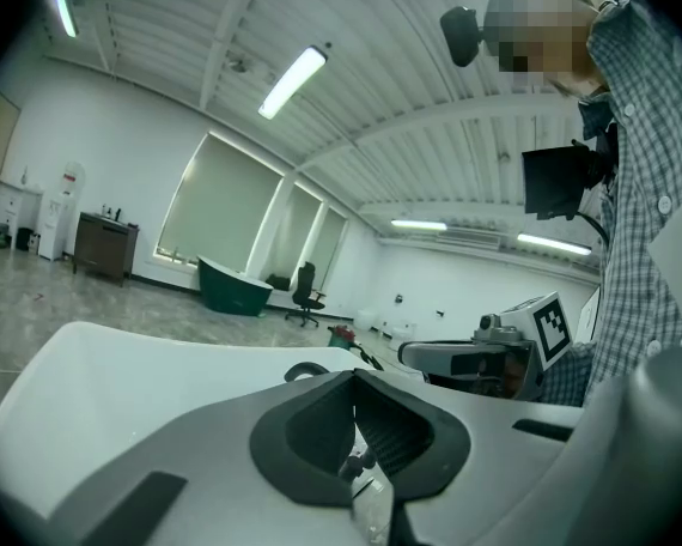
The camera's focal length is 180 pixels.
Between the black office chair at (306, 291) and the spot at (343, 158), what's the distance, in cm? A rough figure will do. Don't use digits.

Two hundred sixty-three centimetres.

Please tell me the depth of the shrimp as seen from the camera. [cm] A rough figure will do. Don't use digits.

Shrimp not visible.

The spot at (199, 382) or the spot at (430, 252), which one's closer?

The spot at (199, 382).

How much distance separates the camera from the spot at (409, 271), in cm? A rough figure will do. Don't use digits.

Four hundred seventy-five centimetres.

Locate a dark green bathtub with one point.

(235, 291)

